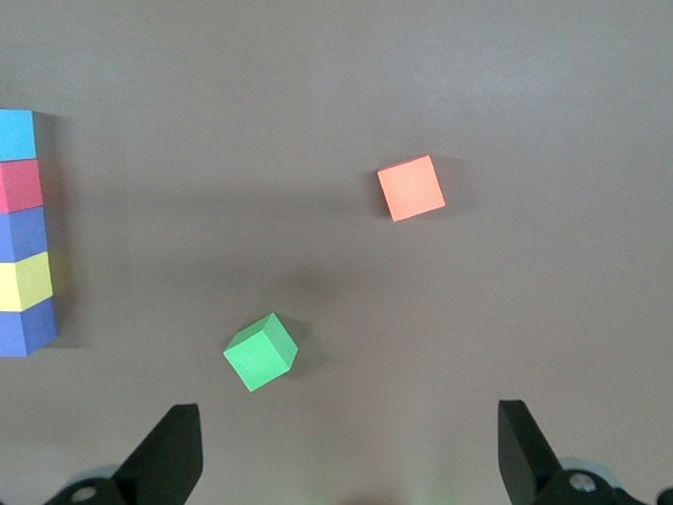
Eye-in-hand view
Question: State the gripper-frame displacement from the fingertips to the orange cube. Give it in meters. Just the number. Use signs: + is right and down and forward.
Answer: [0.046, -0.059, 0.415]

